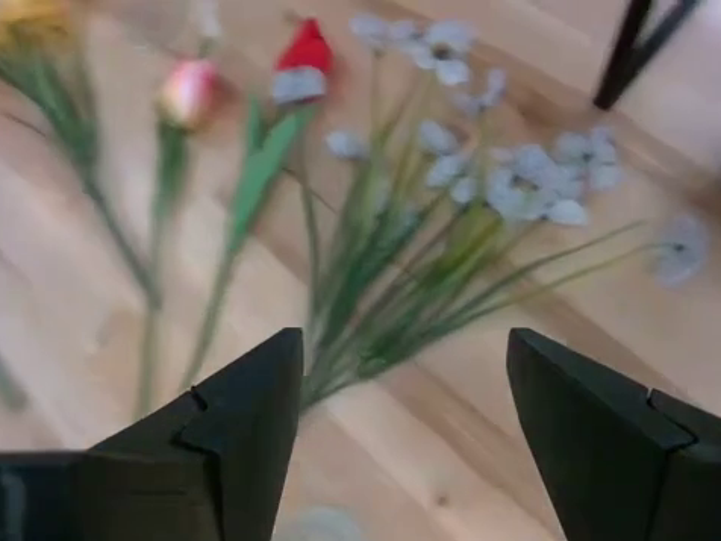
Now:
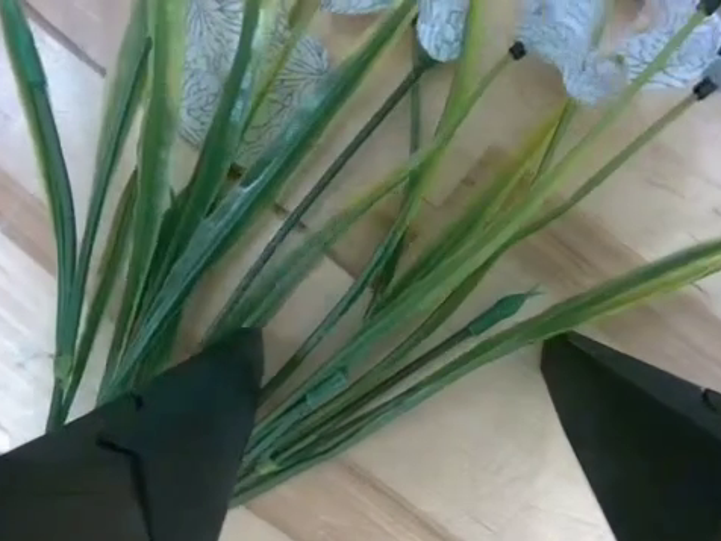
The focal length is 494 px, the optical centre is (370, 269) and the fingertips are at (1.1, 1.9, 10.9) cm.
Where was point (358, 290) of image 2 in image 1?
[419, 286]
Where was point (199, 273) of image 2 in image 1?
[367, 283]
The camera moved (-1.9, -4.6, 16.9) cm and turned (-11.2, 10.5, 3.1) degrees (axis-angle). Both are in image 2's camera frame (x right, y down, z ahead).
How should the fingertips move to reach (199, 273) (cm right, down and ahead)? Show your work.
Match in image 1: (367, 283)
Lens distortion: small
Corrected for the turn = (367, 283) rotated by (11.2, -10.5, -3.1) degrees = (273, 187)
Shift in y = 187 - 273 = -86 px
Pixels from centre = 187 - 269 = -82 px
Depth = (focal length * move down - pixels from centre * move ahead) / shift = (494 * (-4.6) - (-82) * 16.9) / (-86) = (-2272.4 - (-1385.8)) / (-86) = -886.6 / (-86) = 10.3 cm
Right of the camera = (x - centre x) * depth / focal length = (199 - 370) * 10.3 / 494 = -3.6 cm
Down from the camera = (y - centre y) * depth / focal length = (273 - 269) * 10.3 / 494 = 0.1 cm
From the fingertips = (right, down, depth) - fingertips = (-3.6, 0.1, 10.3) - (1.1, 1.9, 10.9) = (-4.7, -1.8, -0.6) cm
Would the fingertips close on that exact spot? no
